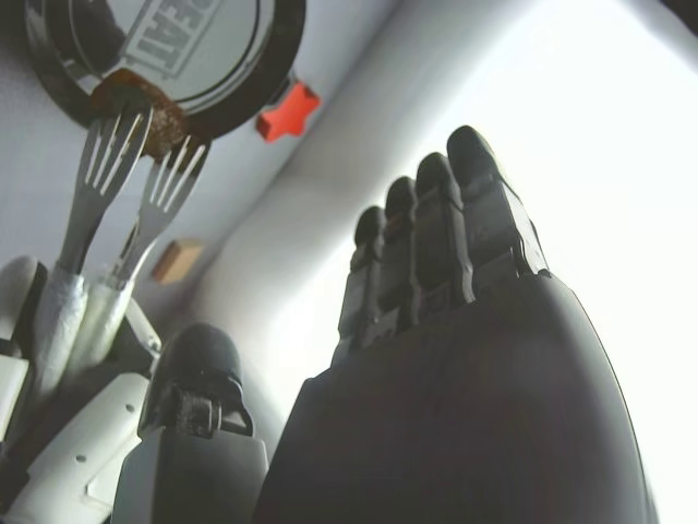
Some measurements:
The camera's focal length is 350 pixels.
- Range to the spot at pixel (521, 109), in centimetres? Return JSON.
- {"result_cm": 29.4}
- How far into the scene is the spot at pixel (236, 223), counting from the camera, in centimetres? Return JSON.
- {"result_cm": 38.6}
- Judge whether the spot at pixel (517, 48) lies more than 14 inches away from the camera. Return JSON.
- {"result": false}
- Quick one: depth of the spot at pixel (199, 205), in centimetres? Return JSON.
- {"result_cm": 32.4}
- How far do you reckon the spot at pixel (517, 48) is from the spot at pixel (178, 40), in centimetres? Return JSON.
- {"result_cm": 24.6}
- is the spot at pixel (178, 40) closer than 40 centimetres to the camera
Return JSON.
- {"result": true}
